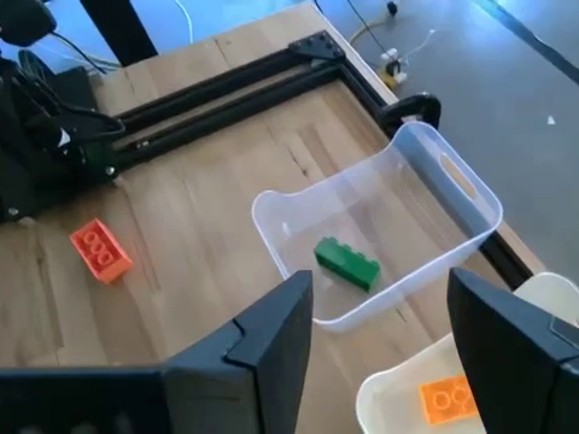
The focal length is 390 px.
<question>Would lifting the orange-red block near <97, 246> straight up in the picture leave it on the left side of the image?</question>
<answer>yes</answer>
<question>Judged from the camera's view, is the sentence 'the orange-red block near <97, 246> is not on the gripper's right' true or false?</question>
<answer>true</answer>
